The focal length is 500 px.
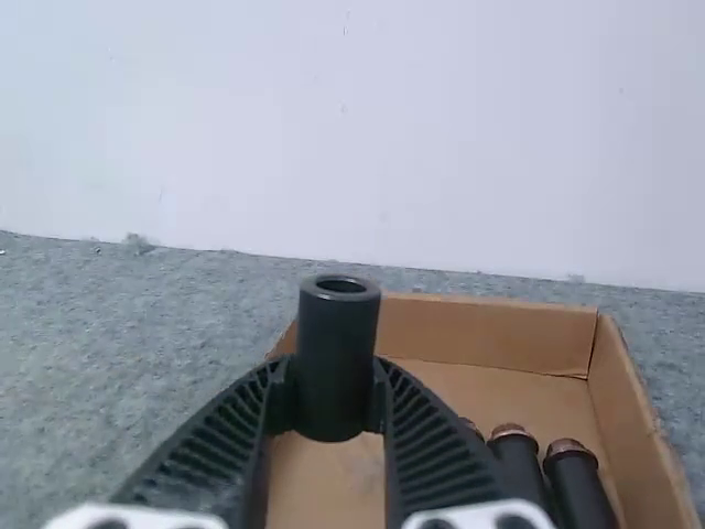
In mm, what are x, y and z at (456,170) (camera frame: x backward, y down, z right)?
(-380, -73, 71)

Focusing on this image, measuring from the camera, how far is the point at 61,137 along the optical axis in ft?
1.51

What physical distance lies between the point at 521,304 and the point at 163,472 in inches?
9.10

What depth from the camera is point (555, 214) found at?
1.227ft

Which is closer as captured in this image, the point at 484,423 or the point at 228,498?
the point at 228,498

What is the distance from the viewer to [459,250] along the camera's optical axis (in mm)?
406

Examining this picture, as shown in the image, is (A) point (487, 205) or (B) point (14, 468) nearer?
(B) point (14, 468)

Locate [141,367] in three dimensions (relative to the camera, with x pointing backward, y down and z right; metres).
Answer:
(-0.316, 0.065, -0.141)

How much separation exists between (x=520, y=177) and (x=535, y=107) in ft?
0.17

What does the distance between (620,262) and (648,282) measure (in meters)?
0.03

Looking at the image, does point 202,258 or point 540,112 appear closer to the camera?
point 540,112

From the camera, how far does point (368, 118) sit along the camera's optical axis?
38.0cm

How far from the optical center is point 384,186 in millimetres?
400

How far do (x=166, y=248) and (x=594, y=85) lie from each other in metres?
0.39

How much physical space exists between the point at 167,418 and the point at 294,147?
0.23m

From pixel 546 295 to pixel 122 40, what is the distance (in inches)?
15.48

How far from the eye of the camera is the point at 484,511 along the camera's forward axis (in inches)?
2.89

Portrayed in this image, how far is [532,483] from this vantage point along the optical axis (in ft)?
0.64

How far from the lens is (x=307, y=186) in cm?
41.6

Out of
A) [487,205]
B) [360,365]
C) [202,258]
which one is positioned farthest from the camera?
[202,258]

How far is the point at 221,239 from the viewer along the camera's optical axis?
46.2 centimetres

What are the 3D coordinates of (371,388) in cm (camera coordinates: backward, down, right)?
(-11.8, 2.9, 0.2)

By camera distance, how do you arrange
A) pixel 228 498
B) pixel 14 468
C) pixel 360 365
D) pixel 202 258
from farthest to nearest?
pixel 202 258 > pixel 14 468 > pixel 360 365 > pixel 228 498
